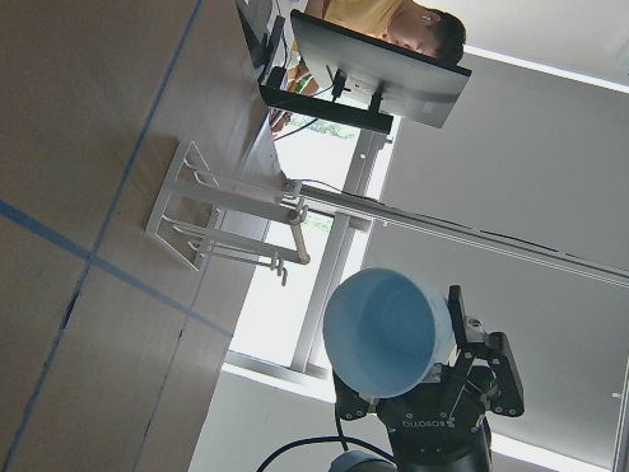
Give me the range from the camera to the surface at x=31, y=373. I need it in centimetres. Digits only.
57.4
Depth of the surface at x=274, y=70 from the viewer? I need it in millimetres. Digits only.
1456
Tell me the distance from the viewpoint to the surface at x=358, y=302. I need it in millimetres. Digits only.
433
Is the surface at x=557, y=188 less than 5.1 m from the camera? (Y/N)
Y.
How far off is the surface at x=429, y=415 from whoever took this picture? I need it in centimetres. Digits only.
47.3
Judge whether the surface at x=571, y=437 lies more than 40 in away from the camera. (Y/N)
Y.
